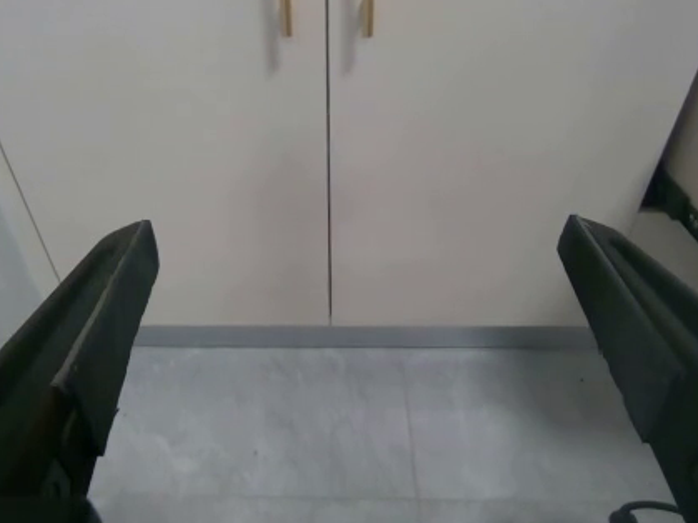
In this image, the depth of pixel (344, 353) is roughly 0.987 meters.
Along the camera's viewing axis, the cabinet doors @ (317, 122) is 0.659 meters out.
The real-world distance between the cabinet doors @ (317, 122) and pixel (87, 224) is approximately 0.355 meters.
